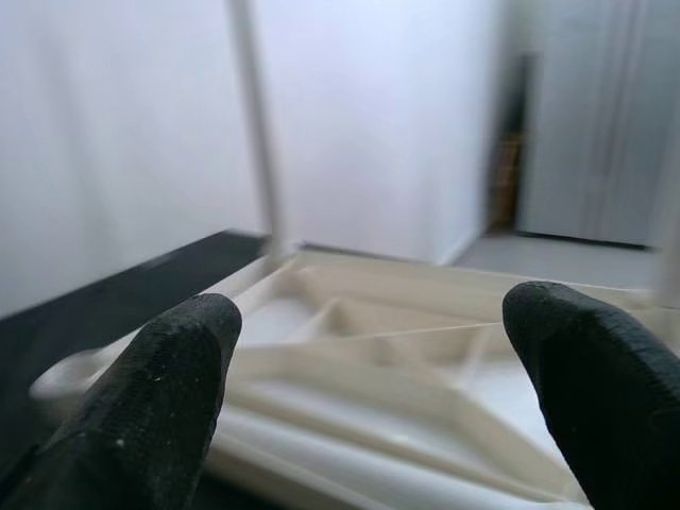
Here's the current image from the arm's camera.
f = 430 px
estimated depth of the spot at (592, 410)	7.0 cm.
the spot at (150, 395) distance from the spot at (592, 410)	6.9 cm.
farther of the spot at (543, 295) and the spot at (153, 380)	The spot at (543, 295).
the spot at (152, 405) camera range	6.2 cm.
direct distance the spot at (619, 336)–the spot at (153, 380)	7.2 cm.
range offset the spot at (213, 312) behind the spot at (619, 336)	2.0 cm.
